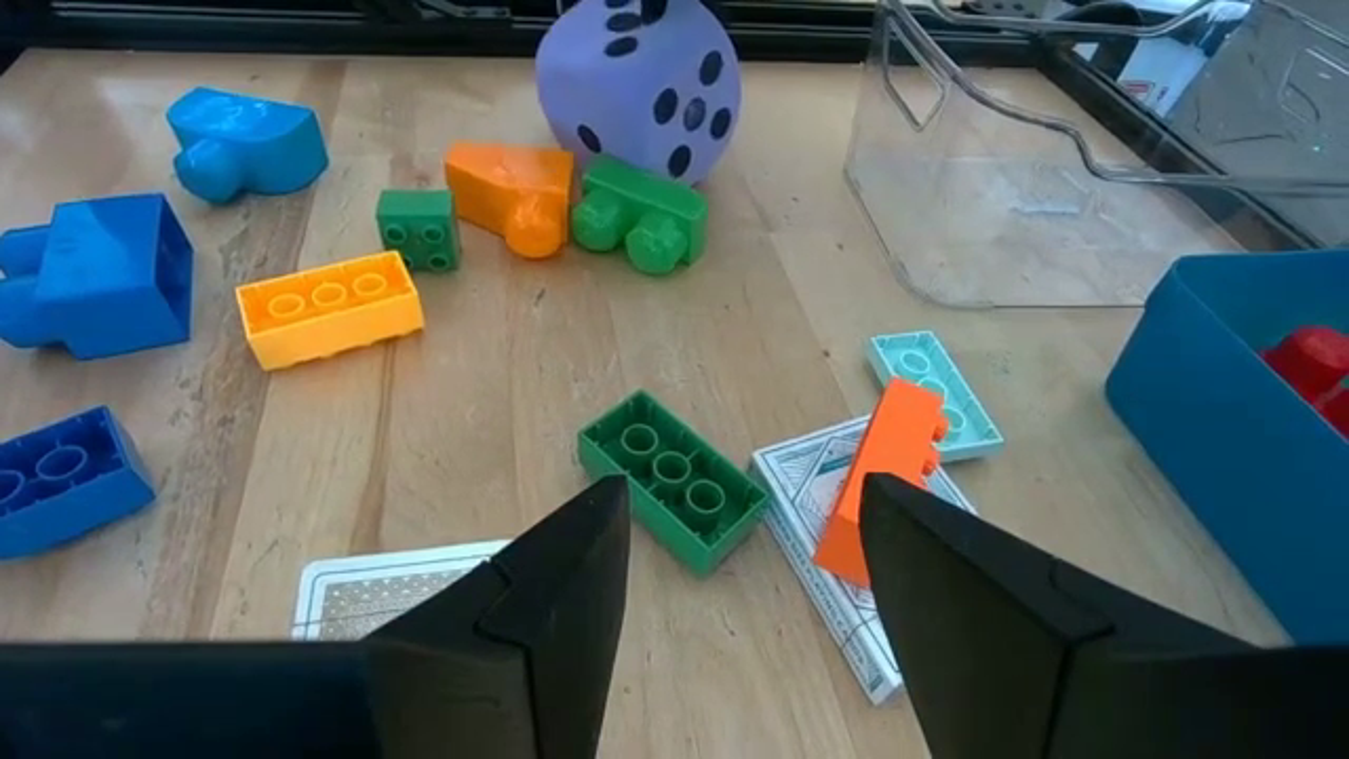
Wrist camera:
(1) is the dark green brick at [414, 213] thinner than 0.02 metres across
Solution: nope
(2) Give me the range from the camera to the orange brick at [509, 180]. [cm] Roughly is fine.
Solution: Maybe 32 centimetres.
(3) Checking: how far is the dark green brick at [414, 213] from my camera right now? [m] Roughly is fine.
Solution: Its depth is about 0.30 metres.
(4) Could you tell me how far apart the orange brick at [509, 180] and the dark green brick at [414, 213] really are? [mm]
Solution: About 49 millimetres apart.
